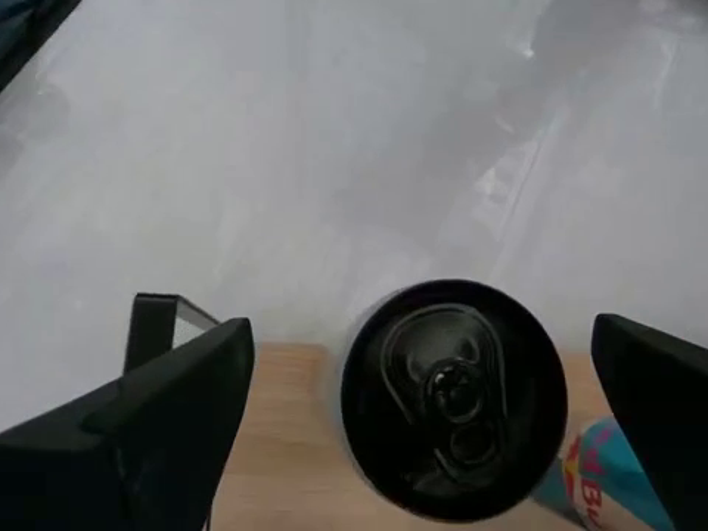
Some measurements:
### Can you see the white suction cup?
no

### Distance from camera to the black lid at (452, 397): does it exceed 5 cm?
yes

